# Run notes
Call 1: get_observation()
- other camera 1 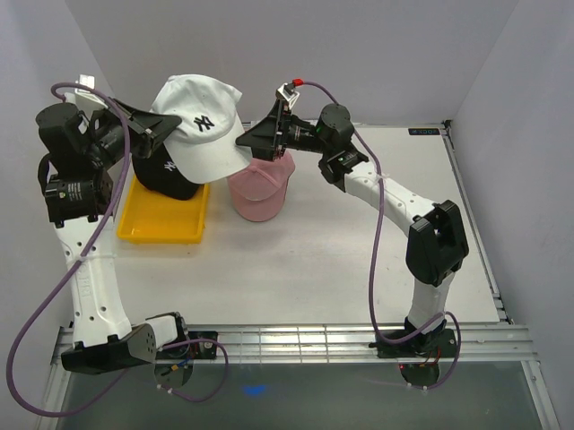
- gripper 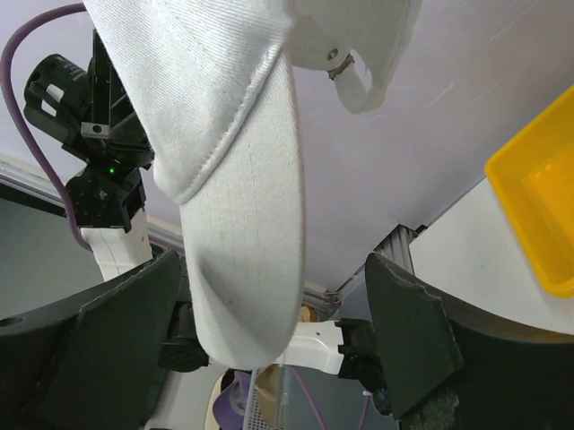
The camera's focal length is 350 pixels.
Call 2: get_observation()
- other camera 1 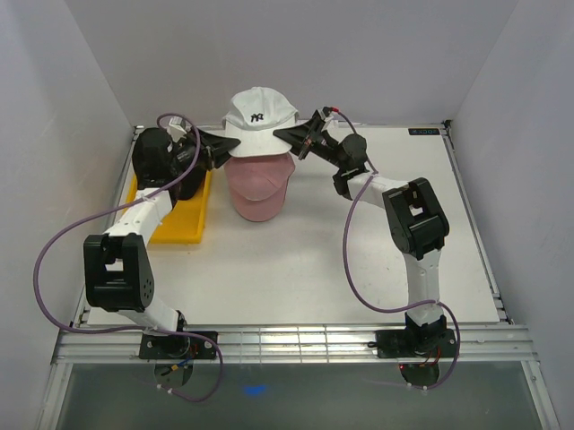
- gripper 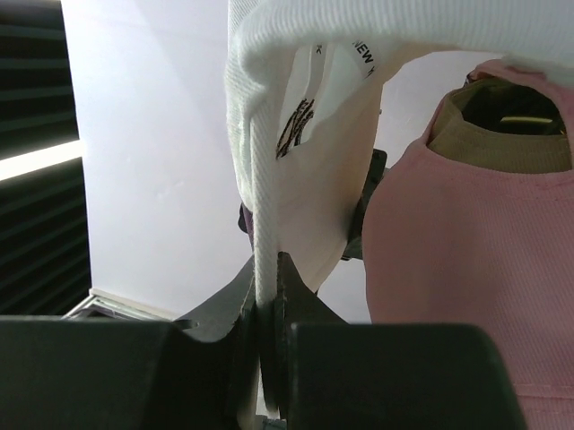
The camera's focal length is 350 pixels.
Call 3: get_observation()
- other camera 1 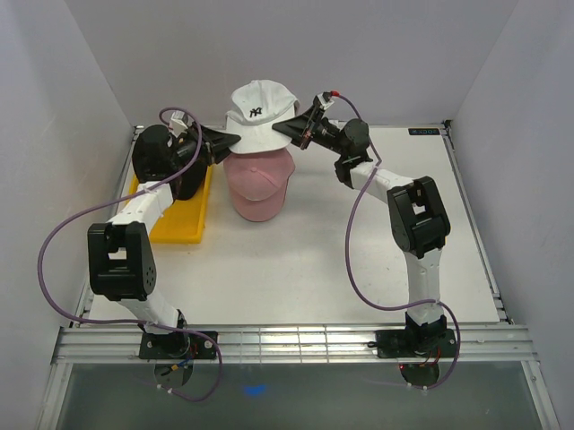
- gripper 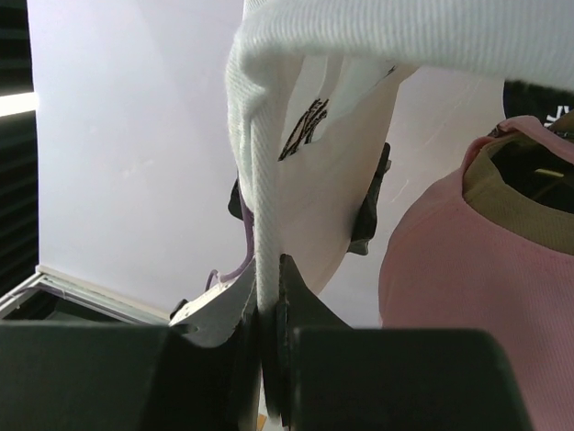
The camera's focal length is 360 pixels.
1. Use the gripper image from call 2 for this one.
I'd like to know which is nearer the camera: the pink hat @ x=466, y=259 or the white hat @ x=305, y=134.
I'd say the pink hat.
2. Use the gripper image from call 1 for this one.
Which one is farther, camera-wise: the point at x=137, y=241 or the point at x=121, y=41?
I'd go with the point at x=137, y=241.
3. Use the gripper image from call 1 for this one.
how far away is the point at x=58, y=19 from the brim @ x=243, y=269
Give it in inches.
That's roughly 26.0 inches.
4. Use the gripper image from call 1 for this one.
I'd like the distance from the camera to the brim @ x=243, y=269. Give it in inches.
That's 4.9 inches.
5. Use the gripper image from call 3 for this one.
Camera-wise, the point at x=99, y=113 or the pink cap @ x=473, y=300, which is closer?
Looks like the pink cap @ x=473, y=300.
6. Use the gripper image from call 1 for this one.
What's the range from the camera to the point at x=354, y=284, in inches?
I'd estimate 35.0 inches.
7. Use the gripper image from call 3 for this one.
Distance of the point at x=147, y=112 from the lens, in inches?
Around 29.0 inches.
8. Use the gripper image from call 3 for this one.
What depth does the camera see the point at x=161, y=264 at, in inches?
It's roughly 35.7 inches from the lens.
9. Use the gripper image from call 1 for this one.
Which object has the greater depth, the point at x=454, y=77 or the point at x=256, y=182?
The point at x=454, y=77, it's more distant.
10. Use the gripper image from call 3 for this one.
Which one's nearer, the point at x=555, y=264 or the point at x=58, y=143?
The point at x=555, y=264 is closer.
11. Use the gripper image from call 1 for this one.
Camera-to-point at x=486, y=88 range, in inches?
The camera is 22.2 inches from the point at x=486, y=88.
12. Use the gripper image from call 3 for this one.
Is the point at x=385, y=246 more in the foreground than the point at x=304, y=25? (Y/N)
N
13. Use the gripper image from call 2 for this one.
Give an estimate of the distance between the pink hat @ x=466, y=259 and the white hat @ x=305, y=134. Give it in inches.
approx 3.3 inches
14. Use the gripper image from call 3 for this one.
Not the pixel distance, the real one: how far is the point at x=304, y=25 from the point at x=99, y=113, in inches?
roughly 32.2 inches
